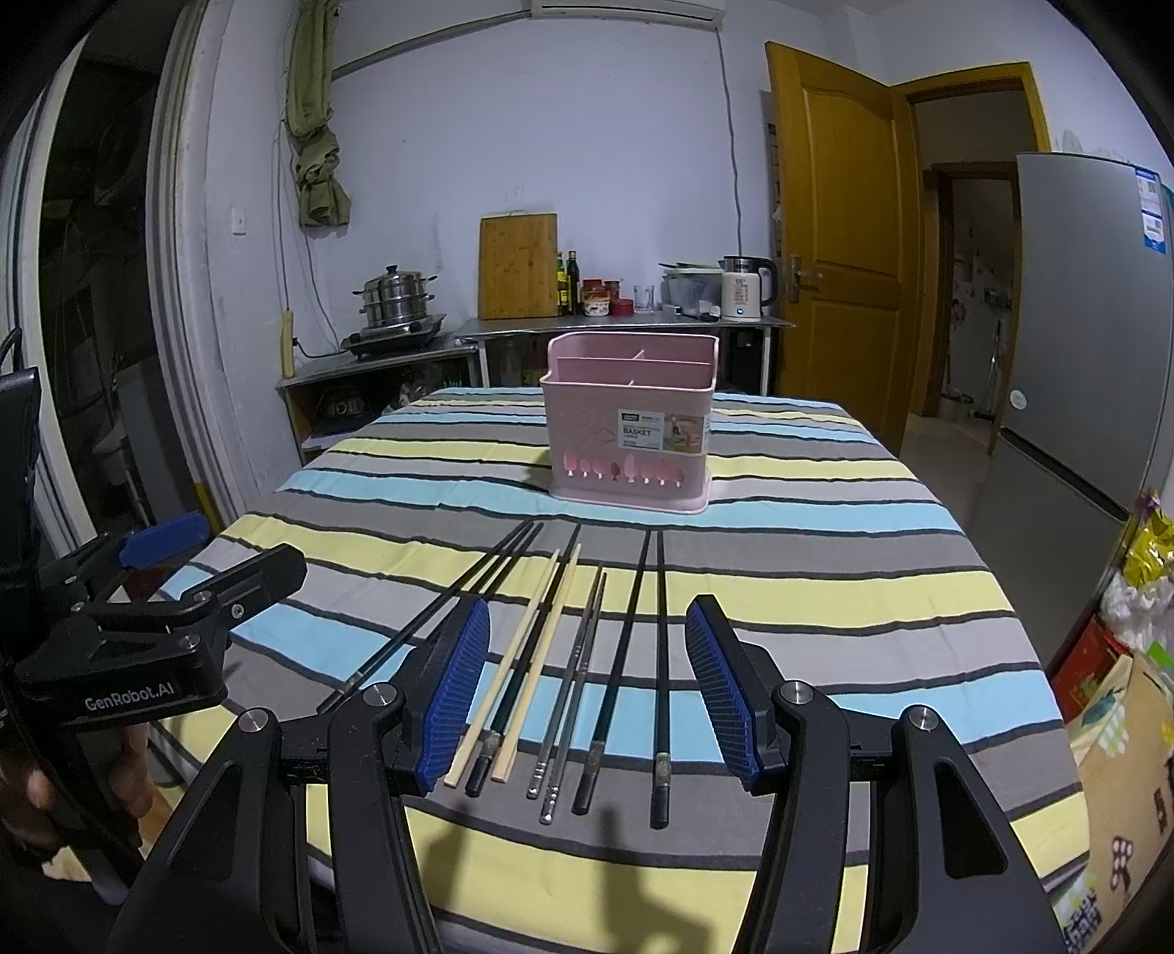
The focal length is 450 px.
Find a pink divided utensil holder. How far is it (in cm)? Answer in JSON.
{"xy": [629, 398], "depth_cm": 35.6}
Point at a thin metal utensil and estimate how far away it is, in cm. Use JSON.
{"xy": [580, 637], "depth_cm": 26.8}
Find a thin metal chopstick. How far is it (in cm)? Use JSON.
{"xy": [593, 763], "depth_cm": 19.0}
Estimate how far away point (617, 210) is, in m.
1.603
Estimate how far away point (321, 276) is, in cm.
153.8
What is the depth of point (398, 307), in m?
1.394
